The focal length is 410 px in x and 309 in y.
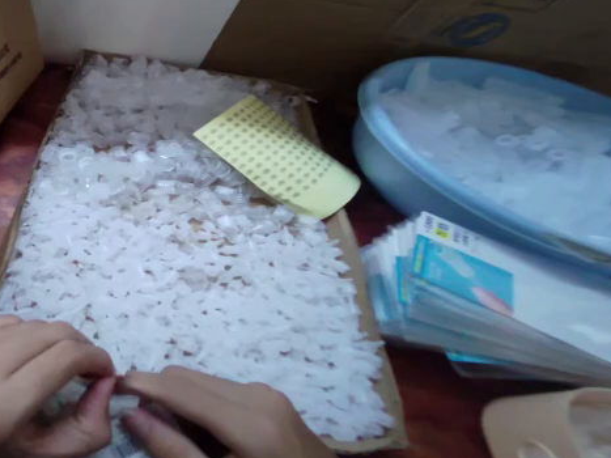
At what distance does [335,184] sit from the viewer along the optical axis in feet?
1.494

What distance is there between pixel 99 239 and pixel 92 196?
0.050 m

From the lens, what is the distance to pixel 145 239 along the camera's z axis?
1.103 ft

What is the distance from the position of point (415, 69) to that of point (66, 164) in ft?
1.376

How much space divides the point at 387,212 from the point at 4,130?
417mm

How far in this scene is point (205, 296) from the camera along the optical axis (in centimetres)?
33.5

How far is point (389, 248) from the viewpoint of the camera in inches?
15.90

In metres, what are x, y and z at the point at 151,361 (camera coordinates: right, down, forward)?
(-0.095, 0.120, 0.285)

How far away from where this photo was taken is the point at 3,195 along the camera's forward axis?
0.971ft

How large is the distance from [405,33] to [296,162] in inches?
10.61

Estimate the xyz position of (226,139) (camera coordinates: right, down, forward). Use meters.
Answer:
(-0.061, -0.108, 0.395)

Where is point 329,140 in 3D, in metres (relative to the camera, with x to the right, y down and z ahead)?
(0.035, -0.161, 0.645)

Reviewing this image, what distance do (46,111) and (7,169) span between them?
0.385ft

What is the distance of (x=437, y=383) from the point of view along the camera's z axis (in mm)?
414

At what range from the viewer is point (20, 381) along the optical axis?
15.3 centimetres

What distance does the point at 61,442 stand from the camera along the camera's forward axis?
177 millimetres

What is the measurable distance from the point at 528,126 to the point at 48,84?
1.726ft

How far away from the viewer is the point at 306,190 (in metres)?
0.436
